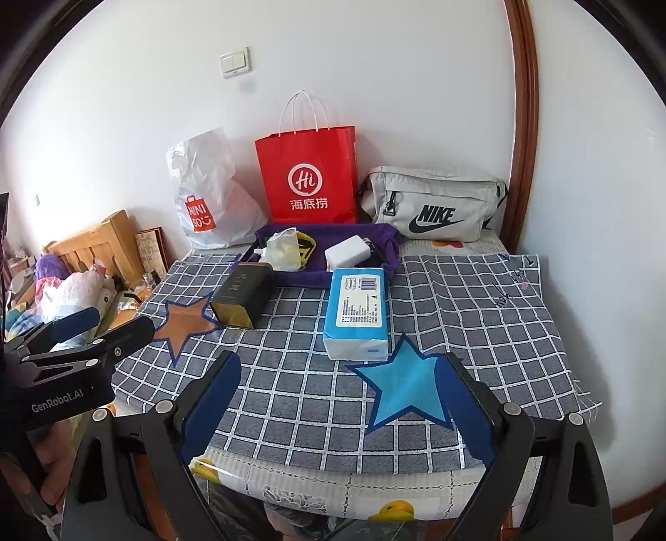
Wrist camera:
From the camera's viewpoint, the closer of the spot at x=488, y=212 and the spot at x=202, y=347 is the spot at x=202, y=347.
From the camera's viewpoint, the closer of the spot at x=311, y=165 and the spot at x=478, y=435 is the spot at x=478, y=435.
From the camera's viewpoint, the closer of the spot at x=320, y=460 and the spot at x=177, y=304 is the spot at x=320, y=460.
